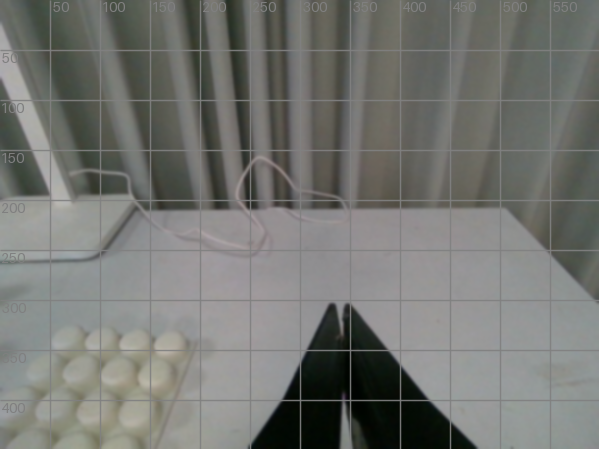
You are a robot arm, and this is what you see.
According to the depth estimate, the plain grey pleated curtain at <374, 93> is 20.6 inches from the camera.
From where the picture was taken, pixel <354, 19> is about 18.2 inches away.
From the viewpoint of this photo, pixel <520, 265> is 17.5 inches away.
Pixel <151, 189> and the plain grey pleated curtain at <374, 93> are 14.6 inches apart.
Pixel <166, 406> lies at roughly 11.3 inches from the camera.
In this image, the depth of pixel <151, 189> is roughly 23.2 inches.
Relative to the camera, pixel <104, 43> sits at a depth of 18.8 inches.
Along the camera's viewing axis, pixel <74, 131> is 21.8 inches out.
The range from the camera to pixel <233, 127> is 20.8 inches.
